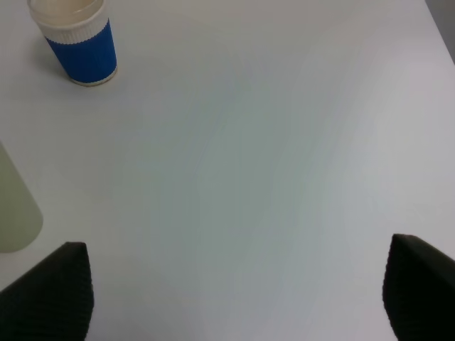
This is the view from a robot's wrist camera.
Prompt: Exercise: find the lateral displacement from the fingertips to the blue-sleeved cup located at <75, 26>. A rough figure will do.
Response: Left by 15 centimeters.

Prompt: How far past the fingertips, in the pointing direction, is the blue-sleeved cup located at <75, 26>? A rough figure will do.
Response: 34 centimeters.

